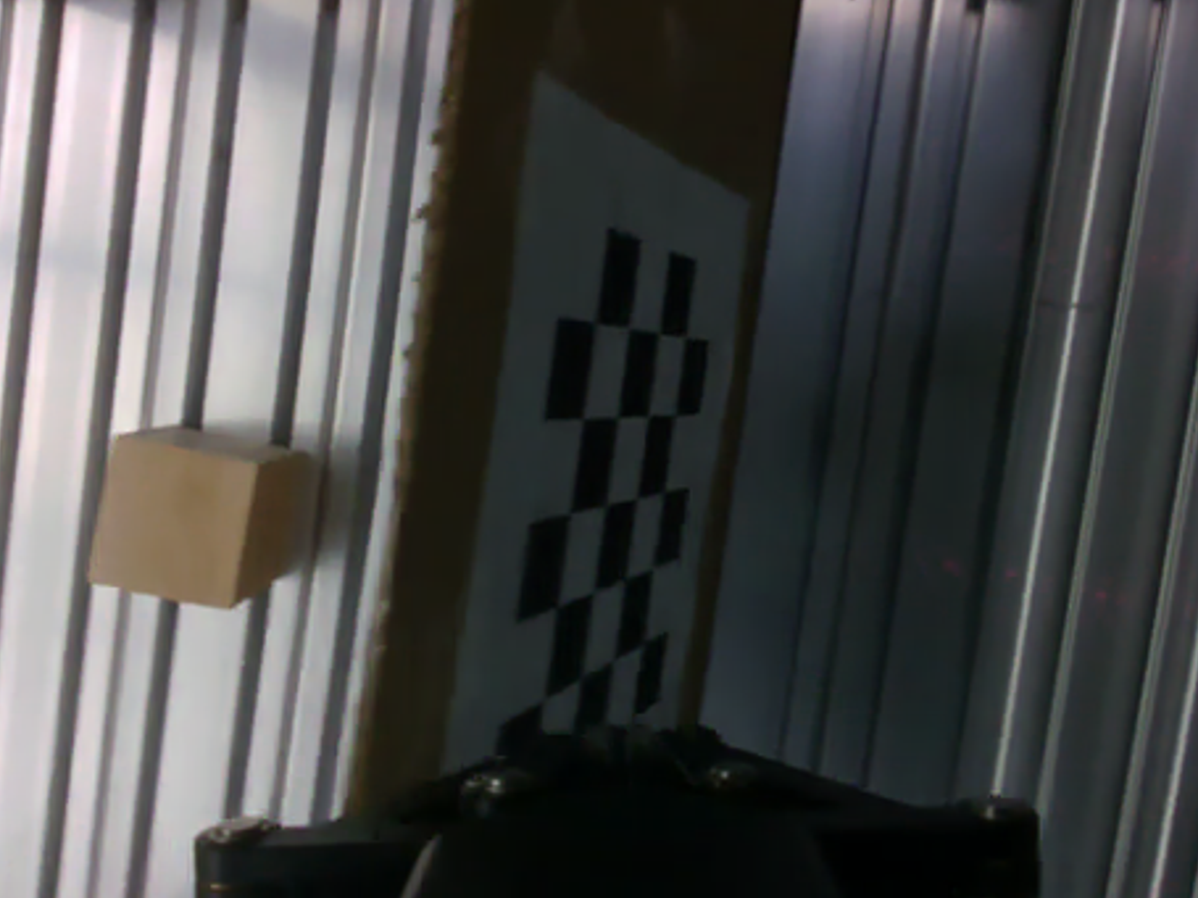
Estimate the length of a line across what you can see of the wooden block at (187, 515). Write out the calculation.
Physical span ≈ 8.6 cm
Edge pixels: (102, 499), (299, 538)
Apparent span = √((299 - 102)² + (538 - 499)²) = 201 px
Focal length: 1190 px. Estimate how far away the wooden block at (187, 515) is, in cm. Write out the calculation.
Depth = focal length · physical span / apparent span = 1190 · 8.6 / 201 = 50.9 cm
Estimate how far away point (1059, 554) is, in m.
0.534
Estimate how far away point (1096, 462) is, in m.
0.531
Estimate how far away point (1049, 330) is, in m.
0.528
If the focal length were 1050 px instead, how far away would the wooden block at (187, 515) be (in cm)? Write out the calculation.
Depth = focal length · physical span / apparent span = 1050 · 8.6 / 201 = 44.9 cm
